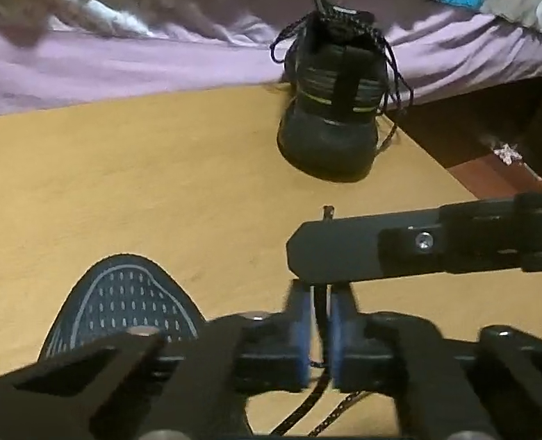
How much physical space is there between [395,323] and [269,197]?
321mm

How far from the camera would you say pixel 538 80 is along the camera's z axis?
1.14 meters

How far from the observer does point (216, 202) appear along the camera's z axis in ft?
1.33

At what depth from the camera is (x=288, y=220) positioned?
410mm

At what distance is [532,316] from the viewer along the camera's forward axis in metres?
0.39

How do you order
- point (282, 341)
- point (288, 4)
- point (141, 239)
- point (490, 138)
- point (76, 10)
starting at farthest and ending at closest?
point (490, 138), point (288, 4), point (76, 10), point (141, 239), point (282, 341)

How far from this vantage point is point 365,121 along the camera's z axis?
449mm

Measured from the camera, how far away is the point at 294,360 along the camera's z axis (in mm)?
104

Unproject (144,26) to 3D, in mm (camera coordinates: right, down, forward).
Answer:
(-143, -212, 535)

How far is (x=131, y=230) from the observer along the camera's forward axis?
0.36 meters

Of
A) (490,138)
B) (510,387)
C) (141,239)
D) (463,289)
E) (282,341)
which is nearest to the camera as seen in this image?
(510,387)

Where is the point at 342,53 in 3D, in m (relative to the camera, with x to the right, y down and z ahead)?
(0.058, -0.135, 0.404)

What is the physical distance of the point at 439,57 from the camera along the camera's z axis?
2.766 feet

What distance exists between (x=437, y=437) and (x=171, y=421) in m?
0.04

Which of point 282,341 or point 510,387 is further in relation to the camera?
point 282,341

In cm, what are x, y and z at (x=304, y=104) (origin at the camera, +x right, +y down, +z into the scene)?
(2.9, -10.2, 44.9)

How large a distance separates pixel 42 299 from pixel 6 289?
2.5cm

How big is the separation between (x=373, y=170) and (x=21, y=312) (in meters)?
0.34

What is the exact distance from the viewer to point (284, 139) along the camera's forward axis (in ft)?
1.53

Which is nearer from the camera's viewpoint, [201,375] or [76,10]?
[201,375]

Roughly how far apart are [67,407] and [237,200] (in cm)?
35.0

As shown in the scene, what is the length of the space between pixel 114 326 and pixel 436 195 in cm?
35.3

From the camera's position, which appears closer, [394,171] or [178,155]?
[178,155]
